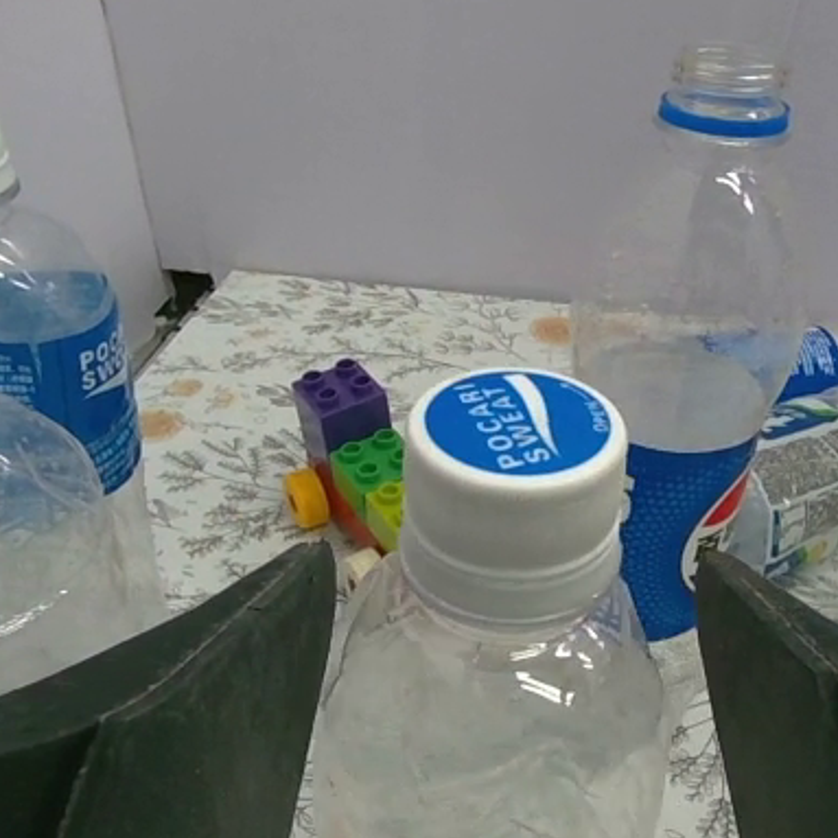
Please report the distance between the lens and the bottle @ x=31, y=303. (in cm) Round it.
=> 24 centimetres
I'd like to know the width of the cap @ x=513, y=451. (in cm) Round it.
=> 3 centimetres
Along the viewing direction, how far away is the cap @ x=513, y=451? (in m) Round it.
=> 0.11 metres
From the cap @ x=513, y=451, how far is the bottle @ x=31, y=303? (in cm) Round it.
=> 19 centimetres
